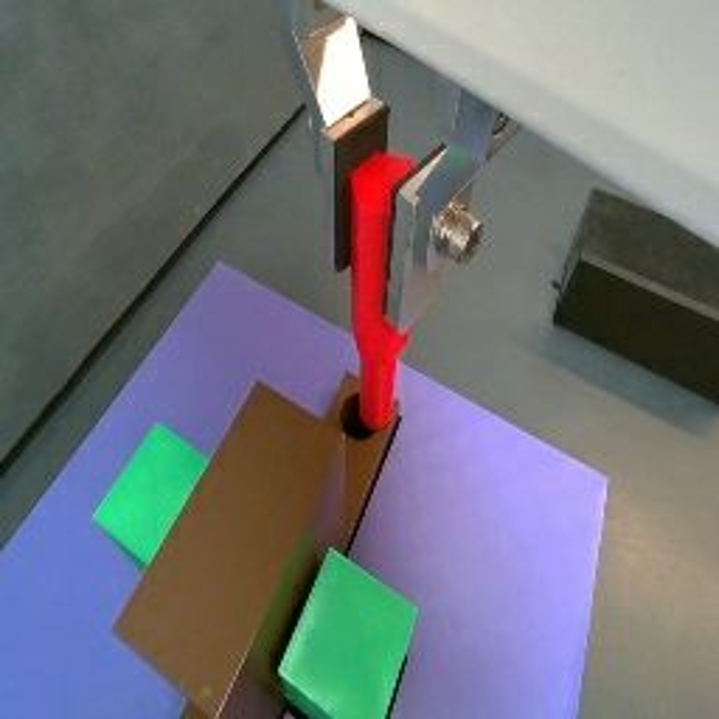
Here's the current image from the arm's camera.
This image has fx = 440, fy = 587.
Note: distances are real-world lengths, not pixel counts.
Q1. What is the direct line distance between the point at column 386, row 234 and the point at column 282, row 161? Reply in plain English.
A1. Straight line: 30.6 centimetres.

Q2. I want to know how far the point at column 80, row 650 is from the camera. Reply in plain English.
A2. I'd say 17.0 centimetres.

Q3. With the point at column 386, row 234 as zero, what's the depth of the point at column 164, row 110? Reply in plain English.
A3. Around 21.0 centimetres deeper.

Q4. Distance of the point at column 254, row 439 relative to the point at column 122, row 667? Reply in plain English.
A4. Approximately 10.5 centimetres.

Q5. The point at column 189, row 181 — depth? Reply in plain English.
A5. It's about 35.1 centimetres away.

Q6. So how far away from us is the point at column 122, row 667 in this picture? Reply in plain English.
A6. Around 16.8 centimetres.

